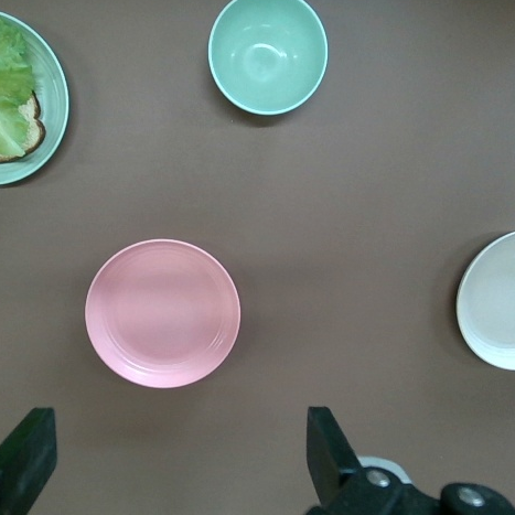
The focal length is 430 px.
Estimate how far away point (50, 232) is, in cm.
55.2
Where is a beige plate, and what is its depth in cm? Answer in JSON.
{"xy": [512, 299], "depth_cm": 58.5}
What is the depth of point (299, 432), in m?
0.607
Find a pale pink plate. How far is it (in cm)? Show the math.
Location: (162, 312)
Edges: (85, 313), (240, 313)
Apparent size = 240 − 85 = 155 px
Actual size ≈ 20.1 cm
Depth = focal length × actual size ÷ apparent size = 430 × 20.1 ÷ 155 = 55.8 cm
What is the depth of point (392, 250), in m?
0.572
